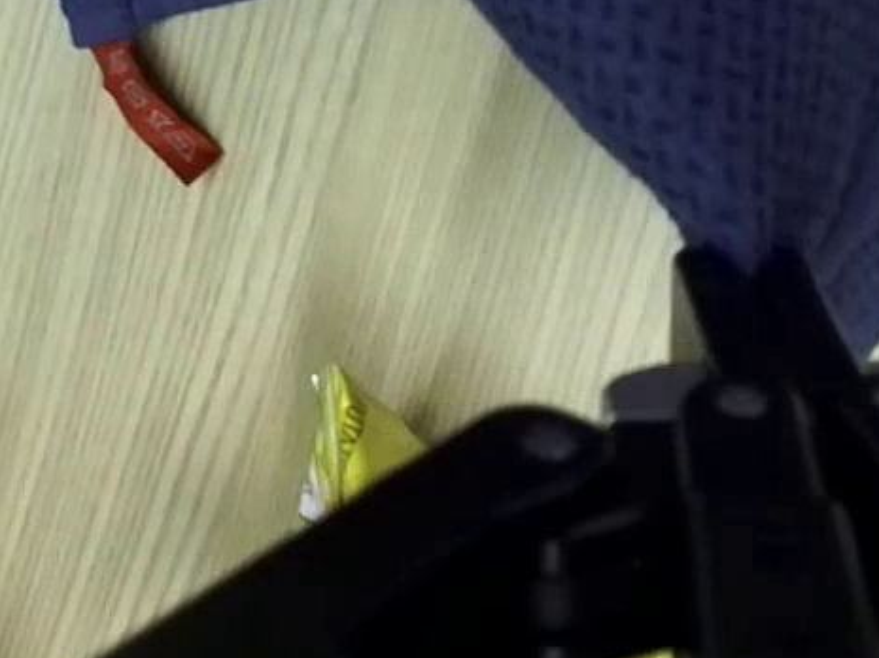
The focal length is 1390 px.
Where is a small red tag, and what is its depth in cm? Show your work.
Position in the image: (155, 114)
Endpoints: (98, 46), (205, 172)
Span in pixels = sqrt((205 - 98)^2 + (172 - 46)^2) = 165 px
Physical span: about 4.0 cm
Distance = focal length * physical span / span in pixels = 1390 * 4.0 / 165 = 33.7 cm
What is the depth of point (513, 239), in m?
0.355
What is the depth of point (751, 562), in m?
0.097
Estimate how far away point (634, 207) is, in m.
0.350
